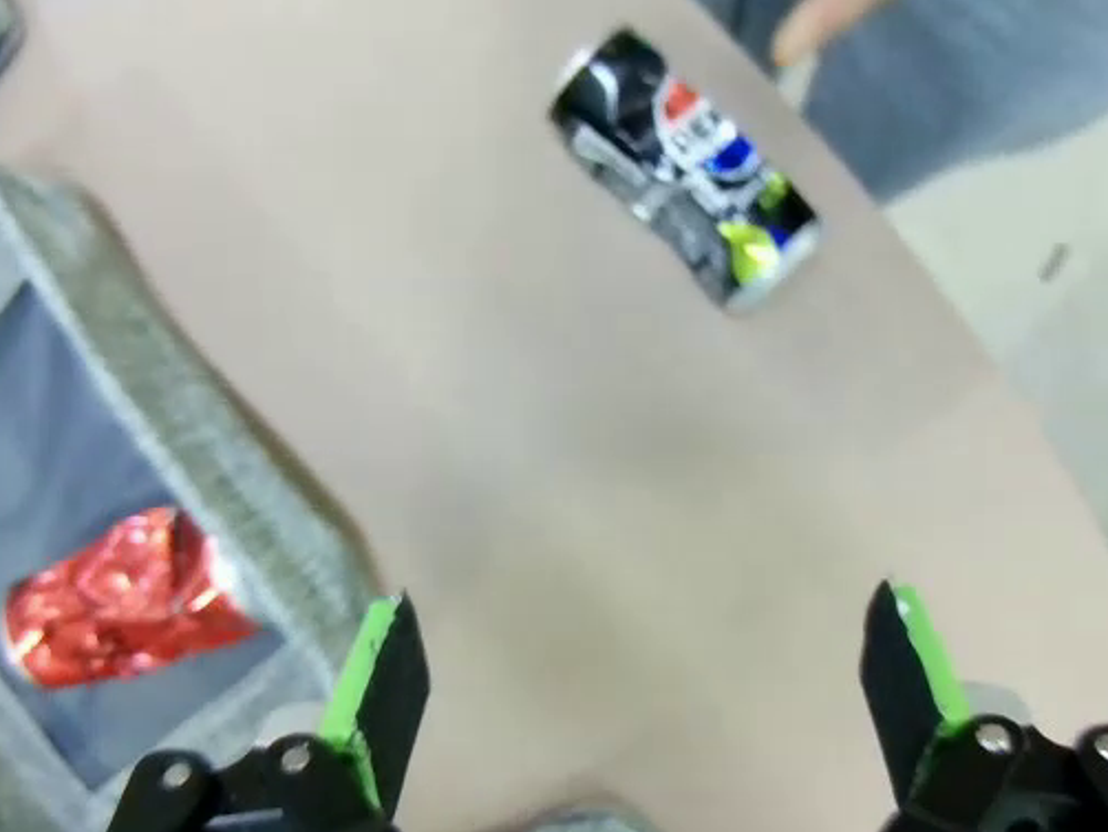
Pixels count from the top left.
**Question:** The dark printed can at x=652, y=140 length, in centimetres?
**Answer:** 11.1

